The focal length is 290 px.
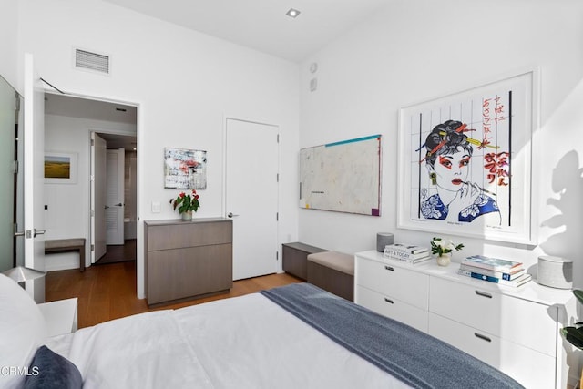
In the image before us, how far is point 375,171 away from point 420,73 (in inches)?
41.2

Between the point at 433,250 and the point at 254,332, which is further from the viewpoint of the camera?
the point at 433,250

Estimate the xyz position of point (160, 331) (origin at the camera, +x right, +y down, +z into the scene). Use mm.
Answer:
(-619, 647, 1353)

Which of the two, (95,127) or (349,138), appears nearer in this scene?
(349,138)

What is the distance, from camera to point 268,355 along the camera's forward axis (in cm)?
117

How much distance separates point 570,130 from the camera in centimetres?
184

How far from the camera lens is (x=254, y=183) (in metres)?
4.06

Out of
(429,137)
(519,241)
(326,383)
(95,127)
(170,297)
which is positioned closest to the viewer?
(326,383)

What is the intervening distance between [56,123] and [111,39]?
7.72 ft

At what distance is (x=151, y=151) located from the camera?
333 cm

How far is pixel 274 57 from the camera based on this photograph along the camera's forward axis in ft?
13.8

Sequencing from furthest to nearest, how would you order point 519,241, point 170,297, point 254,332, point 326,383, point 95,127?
1. point 95,127
2. point 170,297
3. point 519,241
4. point 254,332
5. point 326,383

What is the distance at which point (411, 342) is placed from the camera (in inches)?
49.8

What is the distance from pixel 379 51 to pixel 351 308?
2753mm

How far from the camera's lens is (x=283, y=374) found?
3.48 feet

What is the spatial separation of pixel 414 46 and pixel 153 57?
2.86 metres

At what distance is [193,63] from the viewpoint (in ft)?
11.8

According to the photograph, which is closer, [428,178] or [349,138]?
[428,178]

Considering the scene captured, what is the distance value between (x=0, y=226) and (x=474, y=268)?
11.0ft

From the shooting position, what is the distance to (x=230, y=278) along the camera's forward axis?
3480 millimetres

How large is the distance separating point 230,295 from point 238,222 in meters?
0.97

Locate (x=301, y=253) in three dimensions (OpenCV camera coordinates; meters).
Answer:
(0.13, 0.81, 3.89)

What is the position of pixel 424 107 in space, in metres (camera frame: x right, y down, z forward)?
(1.24, -0.80, 2.65)
